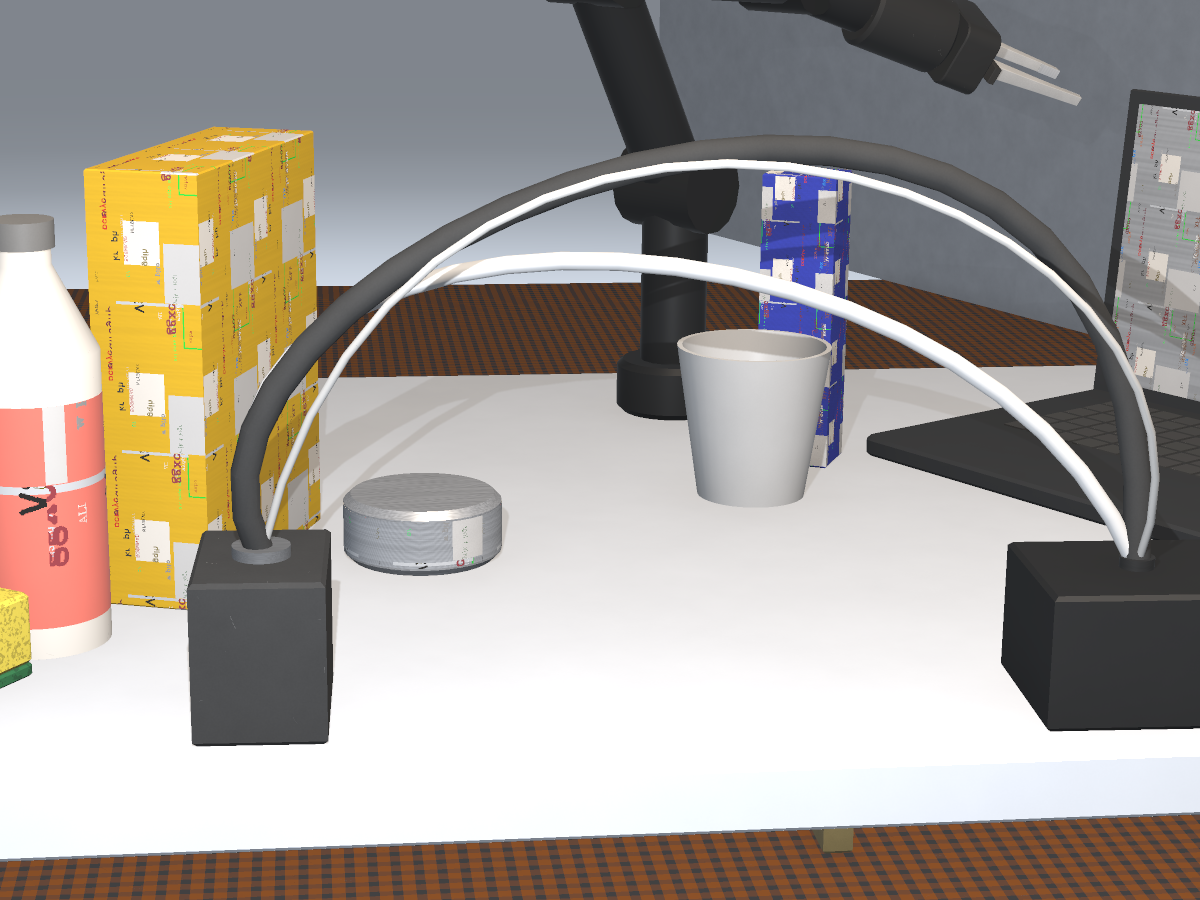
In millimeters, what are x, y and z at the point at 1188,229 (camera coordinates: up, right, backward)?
(144, 384, -1582)

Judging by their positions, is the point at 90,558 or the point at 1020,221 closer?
the point at 1020,221

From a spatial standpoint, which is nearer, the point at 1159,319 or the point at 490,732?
the point at 490,732

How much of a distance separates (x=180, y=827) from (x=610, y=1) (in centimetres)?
66.3

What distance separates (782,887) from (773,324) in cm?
123.0

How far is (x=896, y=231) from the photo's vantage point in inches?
231.39

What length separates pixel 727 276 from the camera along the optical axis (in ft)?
3.46

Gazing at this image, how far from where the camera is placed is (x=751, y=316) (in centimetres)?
549.3

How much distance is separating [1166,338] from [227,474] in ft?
2.25

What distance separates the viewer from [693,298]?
1596 mm

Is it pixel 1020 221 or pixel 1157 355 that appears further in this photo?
pixel 1157 355

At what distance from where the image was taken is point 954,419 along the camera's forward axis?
1.56m

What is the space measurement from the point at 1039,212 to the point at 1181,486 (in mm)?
4111

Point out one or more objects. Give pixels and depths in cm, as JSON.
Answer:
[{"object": "box", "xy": [198, 339], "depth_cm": 117.4}, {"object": "cup", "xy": [752, 412], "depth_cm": 137.9}]

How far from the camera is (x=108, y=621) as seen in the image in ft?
3.83

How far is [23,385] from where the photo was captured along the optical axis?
1106 mm

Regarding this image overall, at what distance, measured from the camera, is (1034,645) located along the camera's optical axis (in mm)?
1083

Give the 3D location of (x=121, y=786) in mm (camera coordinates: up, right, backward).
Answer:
(-138, -196, -994)
